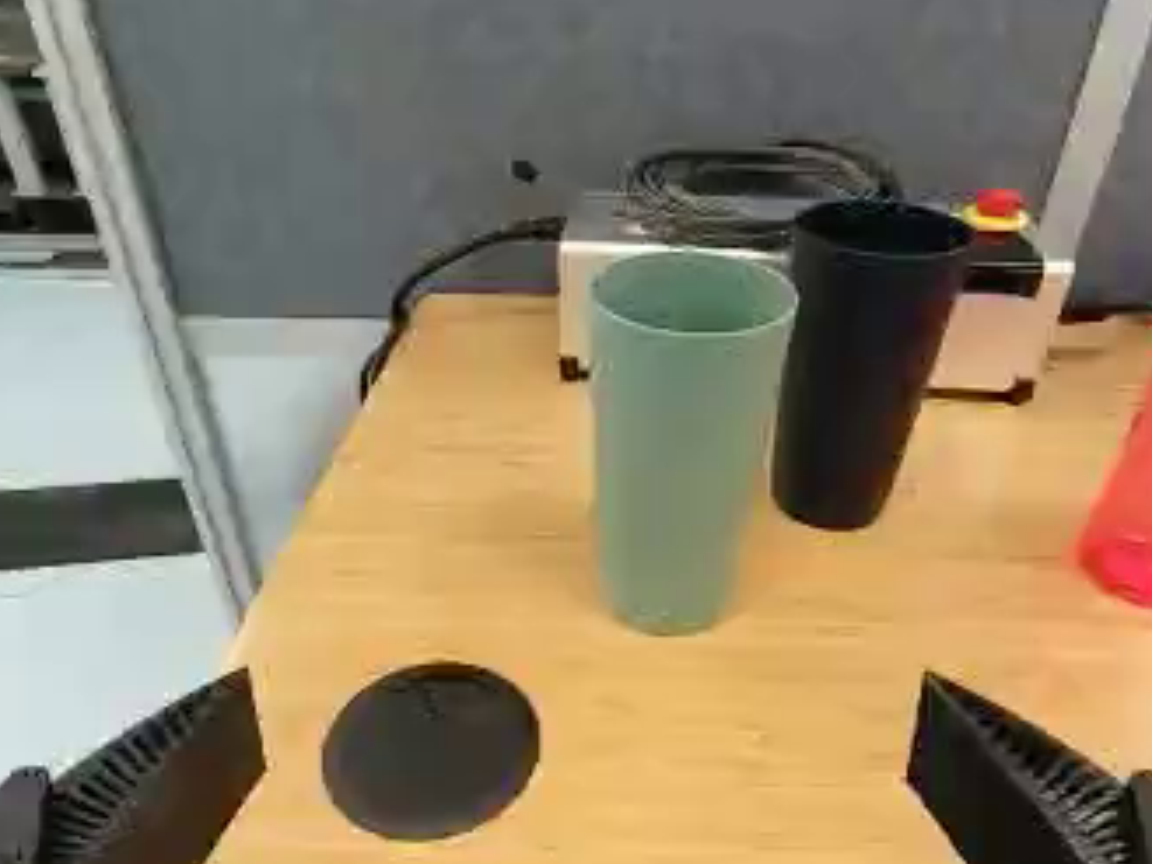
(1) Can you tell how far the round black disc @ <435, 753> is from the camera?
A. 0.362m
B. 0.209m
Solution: A. 0.362m
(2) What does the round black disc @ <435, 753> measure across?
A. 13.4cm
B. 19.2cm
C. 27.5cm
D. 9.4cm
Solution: D. 9.4cm
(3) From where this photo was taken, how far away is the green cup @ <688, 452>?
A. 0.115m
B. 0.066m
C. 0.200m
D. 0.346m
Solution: D. 0.346m
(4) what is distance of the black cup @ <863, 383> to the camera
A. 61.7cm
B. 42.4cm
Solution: B. 42.4cm
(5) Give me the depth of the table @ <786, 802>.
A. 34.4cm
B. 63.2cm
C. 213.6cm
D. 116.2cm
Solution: A. 34.4cm
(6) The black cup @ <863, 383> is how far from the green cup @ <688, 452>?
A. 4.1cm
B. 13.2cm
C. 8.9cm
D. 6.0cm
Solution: B. 13.2cm
